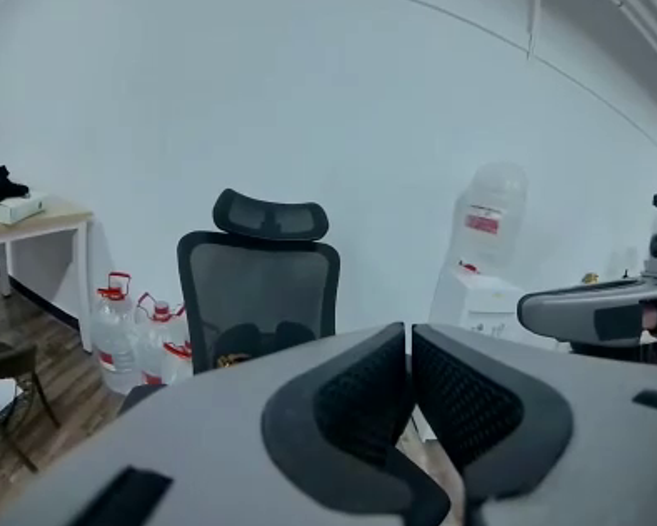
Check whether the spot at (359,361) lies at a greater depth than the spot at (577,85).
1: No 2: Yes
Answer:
1
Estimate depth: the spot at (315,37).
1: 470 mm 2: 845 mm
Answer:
2
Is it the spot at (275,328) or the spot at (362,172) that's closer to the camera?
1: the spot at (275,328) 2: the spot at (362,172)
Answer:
1
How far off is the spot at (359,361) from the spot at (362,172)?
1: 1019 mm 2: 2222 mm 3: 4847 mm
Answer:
1
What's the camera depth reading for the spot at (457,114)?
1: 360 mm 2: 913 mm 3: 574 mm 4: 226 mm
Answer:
2
